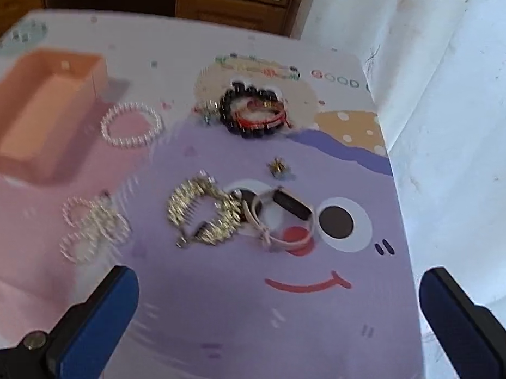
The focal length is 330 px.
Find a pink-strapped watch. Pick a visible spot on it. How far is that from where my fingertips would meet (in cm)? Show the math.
Where the fingertips would meet: at (282, 263), depth: about 12.9 cm
Pink-strapped watch: at (279, 196), depth: about 33.8 cm
Ahead = object depth - fingertip depth = 33.8 - 12.9 = 20.9 cm
Right of the fingertips: about -0.1 cm
Down from the fingertips: about -1.2 cm
Distance = sqrt(ahead^2 + right^2 + down^2) = sqrt(20.9^2 + (-0.1)^2 + (-1.2)^2) = 20.9 cm
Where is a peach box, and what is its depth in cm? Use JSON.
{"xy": [19, 134], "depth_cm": 31.1}
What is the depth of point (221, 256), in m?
0.295
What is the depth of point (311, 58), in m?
0.538
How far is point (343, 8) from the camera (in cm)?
56.4
